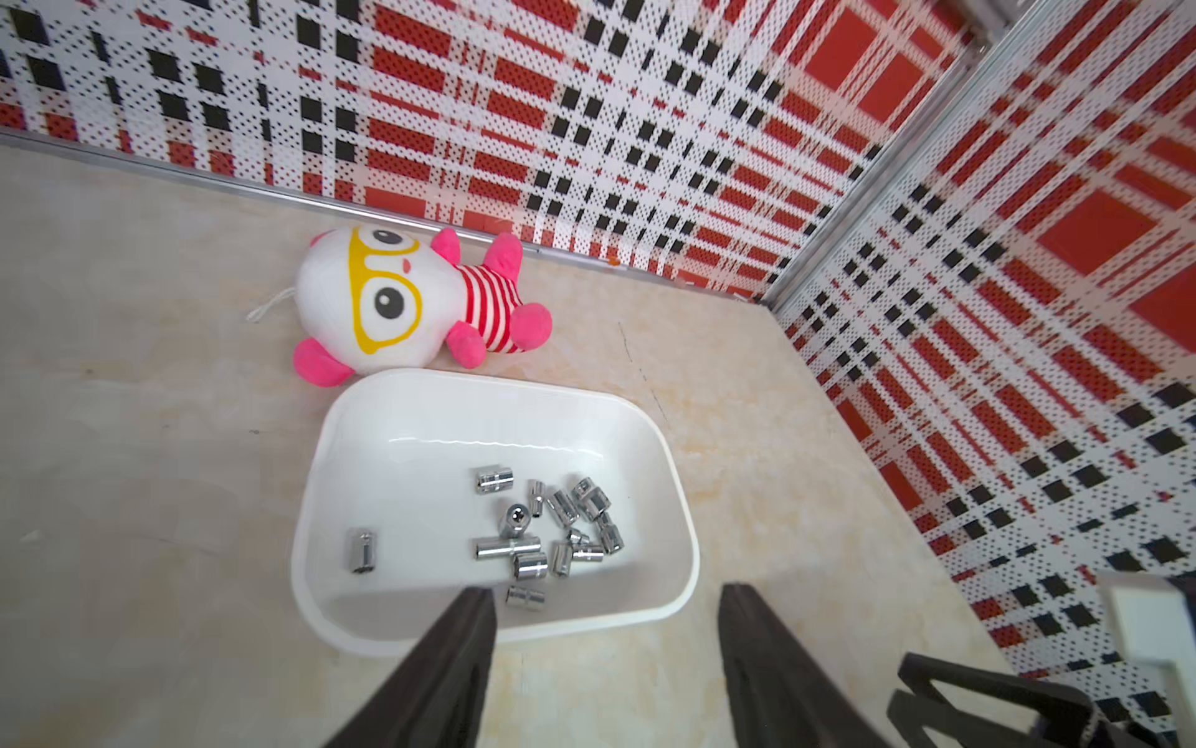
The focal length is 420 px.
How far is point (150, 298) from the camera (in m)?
0.315
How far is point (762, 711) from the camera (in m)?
0.073
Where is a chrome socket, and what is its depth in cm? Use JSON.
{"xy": [488, 546], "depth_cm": 30.0}
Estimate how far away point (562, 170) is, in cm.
56.8
